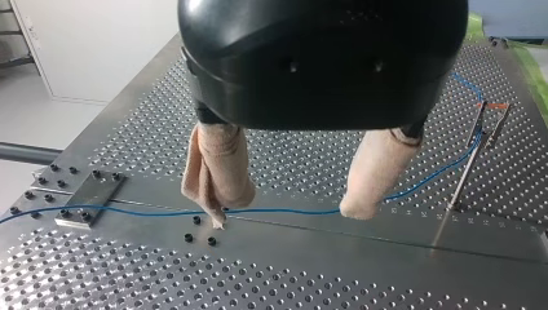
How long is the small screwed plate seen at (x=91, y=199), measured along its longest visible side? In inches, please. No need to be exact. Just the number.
4
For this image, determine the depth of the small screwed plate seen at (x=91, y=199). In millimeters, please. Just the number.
539
